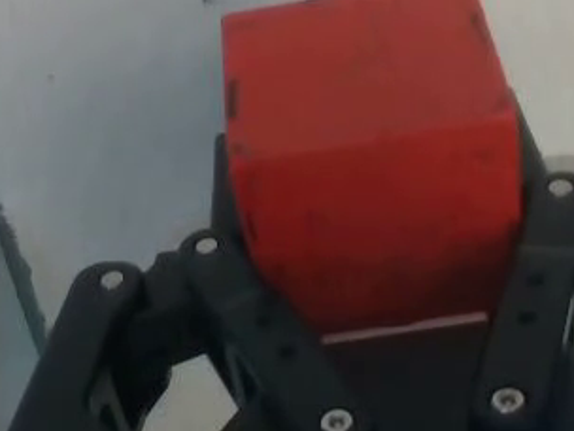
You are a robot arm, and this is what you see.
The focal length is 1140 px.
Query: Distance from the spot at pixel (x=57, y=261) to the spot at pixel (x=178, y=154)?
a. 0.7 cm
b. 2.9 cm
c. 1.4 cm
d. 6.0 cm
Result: d. 6.0 cm
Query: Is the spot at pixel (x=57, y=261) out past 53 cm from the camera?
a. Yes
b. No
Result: b. No
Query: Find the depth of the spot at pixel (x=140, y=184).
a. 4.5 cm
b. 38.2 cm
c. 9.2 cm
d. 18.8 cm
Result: b. 38.2 cm
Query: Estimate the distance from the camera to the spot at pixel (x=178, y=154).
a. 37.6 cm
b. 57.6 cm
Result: a. 37.6 cm
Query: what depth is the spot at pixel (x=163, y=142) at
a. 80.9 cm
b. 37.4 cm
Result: b. 37.4 cm
